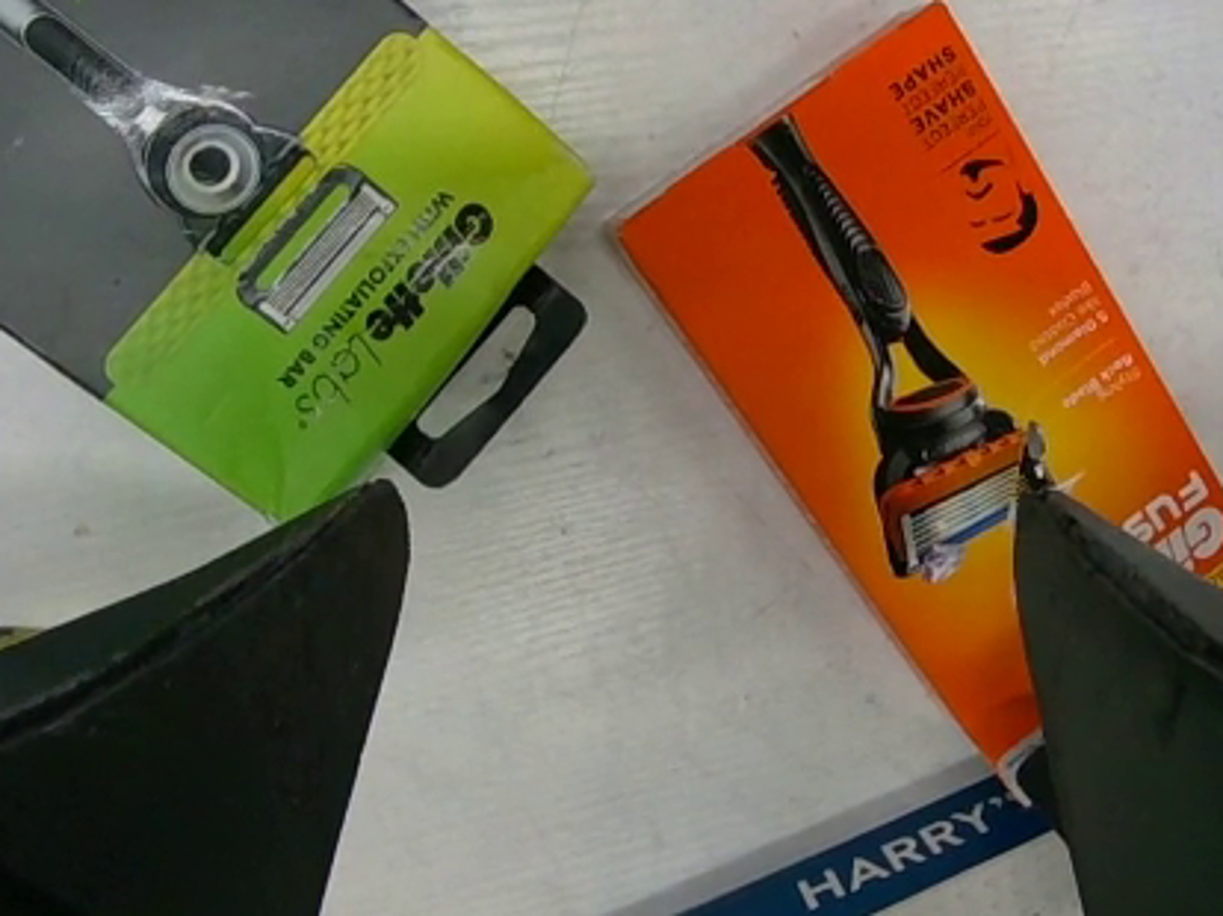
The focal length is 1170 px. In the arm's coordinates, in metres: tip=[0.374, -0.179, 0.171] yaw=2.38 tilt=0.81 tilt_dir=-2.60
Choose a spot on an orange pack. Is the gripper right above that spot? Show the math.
Orange pack: pixel (872, 270)
Going straight down, the gripper lands at: (578, 374)
Offset right in the image ≈ 0.070 m
Offset up in the image ≈ 0.028 m
Image right, in the arm's axes = (cos(yaw), sin(yaw)) = (cos(2.38), sin(2.38)) = (-0.724, 0.690)
Image up, in the arm's axes = (-sin(yaw), cos(yaw)) = (-0.690, -0.724)
Move = offset right * image right + offset up * image up = 0.070 * (-0.724, 0.690) + 0.028 * (-0.690, -0.724) = (-0.070, 0.028) m
Target = tip + move = (0.374, -0.179) + (-0.070, 0.028) = (0.304, -0.151) m
Length of the move = sqrt((-0.070)^2 + 0.028^2) = 0.075 m
Lined up (within 0.02 m)? 0.075 >= 0.02, so no
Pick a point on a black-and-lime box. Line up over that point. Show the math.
Black-and-lime box: pixel (119, 101)
Going straight down, the gripper lands at: (578, 374)
Offset right in the image ≈ -0.092 m
Offset up in the image ≈ 0.059 m
Image right, in the arm's axes = (cos(yaw), sin(yaw)) = (cos(2.38), sin(2.38)) = (-0.724, 0.690)
Image up, in the arm's axes = (-sin(yaw), cos(yaw)) = (-0.690, -0.724)
Move = offset right * image right + offset up * image up = -0.092 * (-0.724, 0.690) + 0.059 * (-0.690, -0.724) = (0.026, -0.106) m
Target = tip + move = (0.374, -0.179) + (0.026, -0.106) = (0.400, -0.285) m
Length of the move = sqrt(0.026^2 + (-0.106)^2) = 0.109 m
Already lined up (within 0.02 m)? 0.109 >= 0.02, so no
